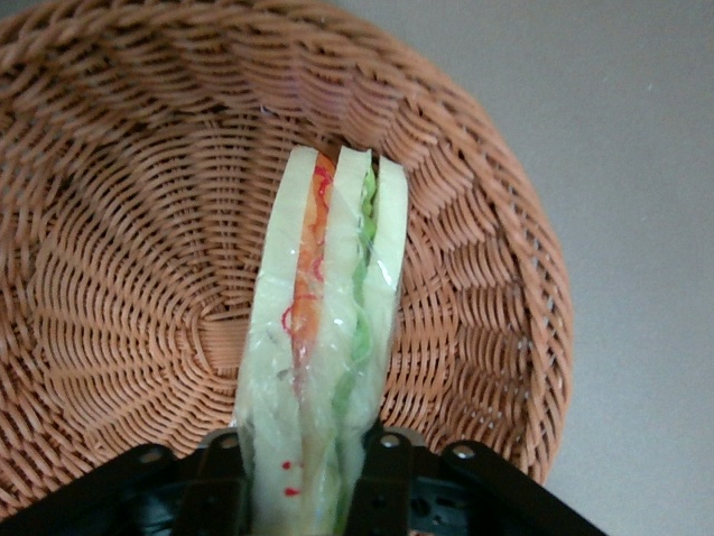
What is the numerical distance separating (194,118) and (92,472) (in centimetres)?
15.0

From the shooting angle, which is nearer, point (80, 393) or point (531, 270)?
point (531, 270)

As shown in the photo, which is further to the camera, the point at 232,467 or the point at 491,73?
the point at 491,73

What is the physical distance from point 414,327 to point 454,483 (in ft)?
0.358

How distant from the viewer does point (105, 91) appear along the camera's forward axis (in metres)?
0.179

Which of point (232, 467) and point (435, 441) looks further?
point (435, 441)

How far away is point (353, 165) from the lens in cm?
16.9

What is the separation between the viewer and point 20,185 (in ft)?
0.643

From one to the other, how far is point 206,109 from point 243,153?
25 mm

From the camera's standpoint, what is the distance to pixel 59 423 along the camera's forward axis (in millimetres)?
232

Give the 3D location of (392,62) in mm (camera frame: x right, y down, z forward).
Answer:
(13, -72, 152)

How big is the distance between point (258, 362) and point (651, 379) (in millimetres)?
213

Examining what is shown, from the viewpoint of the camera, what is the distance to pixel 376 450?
4.42 inches

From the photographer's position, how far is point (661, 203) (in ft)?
0.691

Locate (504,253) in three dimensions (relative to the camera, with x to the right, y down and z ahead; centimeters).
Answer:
(5.7, -0.5, 16.7)

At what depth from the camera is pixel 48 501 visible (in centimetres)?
9.3

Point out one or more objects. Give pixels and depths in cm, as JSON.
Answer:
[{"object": "basket", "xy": [121, 256], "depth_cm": 21.1}, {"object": "sandwich", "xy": [326, 358], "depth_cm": 12.8}]

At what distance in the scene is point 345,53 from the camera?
0.493 ft
